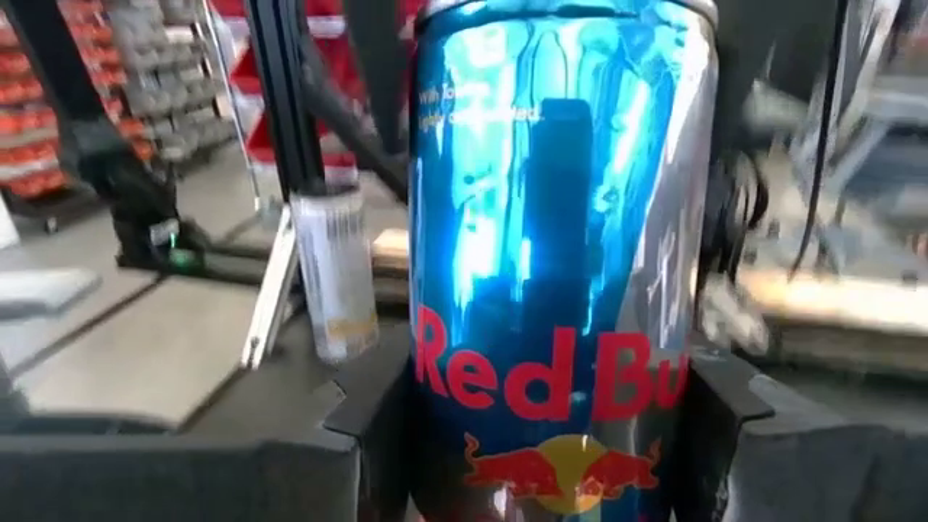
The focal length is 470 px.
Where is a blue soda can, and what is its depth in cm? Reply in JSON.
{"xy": [566, 84], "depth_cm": 6.6}
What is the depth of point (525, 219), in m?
0.070
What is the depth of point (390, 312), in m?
0.496
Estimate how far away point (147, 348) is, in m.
0.456
